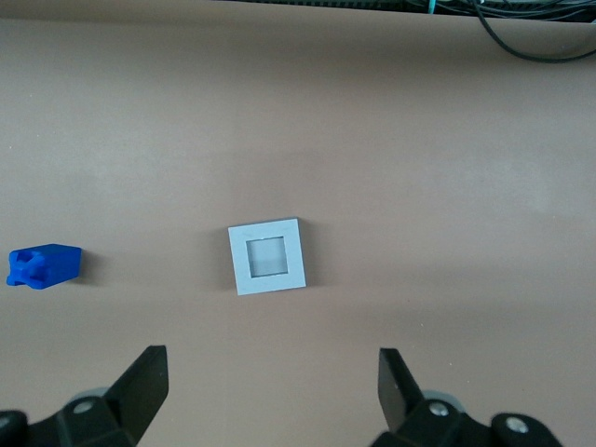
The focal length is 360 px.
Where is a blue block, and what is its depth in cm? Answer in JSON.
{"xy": [40, 267], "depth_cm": 45.8}
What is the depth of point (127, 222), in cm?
53.8
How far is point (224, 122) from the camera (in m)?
0.533
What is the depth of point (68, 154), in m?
0.528
